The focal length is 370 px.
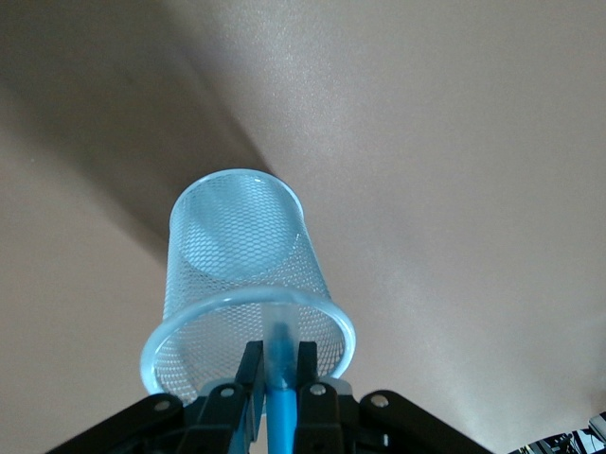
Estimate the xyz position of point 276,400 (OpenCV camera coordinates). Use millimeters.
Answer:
(-10, 64, 134)

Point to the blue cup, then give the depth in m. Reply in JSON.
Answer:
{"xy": [241, 285], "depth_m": 0.131}

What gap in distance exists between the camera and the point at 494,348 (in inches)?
15.11

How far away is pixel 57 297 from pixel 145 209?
0.088m

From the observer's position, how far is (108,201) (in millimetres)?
197

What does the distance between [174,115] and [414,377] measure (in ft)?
1.134

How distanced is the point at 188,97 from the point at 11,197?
4.13 inches

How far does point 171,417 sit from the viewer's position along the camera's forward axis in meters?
0.105

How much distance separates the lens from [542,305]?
35.2cm

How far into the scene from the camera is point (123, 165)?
0.187 metres

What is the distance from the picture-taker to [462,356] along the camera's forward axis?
37.8cm

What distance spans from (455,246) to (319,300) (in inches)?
7.13

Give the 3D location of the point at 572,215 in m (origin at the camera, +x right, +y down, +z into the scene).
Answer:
(0.209, -0.010, 0.284)

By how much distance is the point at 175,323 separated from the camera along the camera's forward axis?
4.90 inches

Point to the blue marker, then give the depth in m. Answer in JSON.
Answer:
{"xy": [281, 363], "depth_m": 0.137}

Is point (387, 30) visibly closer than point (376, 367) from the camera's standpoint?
Yes

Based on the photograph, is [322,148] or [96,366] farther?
[96,366]

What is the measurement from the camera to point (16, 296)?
0.220 m
